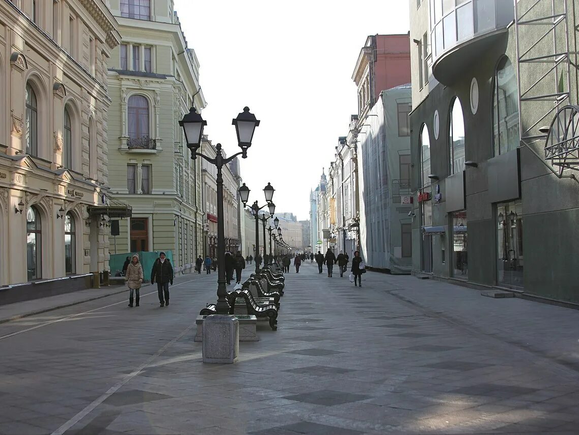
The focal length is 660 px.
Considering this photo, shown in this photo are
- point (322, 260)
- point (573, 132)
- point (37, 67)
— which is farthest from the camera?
point (322, 260)

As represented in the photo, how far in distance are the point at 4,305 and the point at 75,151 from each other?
9.94 m

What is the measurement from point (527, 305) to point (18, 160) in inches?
624

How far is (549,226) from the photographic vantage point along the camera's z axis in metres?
17.3

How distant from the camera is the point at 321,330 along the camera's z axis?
1321 centimetres

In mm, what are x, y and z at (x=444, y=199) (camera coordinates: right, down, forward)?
(6757, -800, 28925)

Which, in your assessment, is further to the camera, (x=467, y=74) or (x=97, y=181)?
(x=97, y=181)

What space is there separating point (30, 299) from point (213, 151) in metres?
55.3

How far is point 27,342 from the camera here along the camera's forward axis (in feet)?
39.4

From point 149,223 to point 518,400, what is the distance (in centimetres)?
4172

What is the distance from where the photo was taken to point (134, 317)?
16441 mm

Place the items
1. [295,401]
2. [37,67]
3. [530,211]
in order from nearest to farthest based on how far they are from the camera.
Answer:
1. [295,401]
2. [530,211]
3. [37,67]

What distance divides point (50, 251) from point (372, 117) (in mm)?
30765

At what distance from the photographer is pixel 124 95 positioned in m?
45.8

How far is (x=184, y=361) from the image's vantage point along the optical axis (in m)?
9.54

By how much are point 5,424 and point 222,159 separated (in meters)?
6.37

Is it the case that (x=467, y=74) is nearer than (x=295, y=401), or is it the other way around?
(x=295, y=401)

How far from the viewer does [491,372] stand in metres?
8.50

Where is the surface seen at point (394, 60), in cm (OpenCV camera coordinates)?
(841, -1251, 5281)

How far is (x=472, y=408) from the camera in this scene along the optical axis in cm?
658

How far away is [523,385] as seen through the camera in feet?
25.3

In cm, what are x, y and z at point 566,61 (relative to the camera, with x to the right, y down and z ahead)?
(659, -371, 1579)

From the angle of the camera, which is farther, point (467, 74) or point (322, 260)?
point (322, 260)
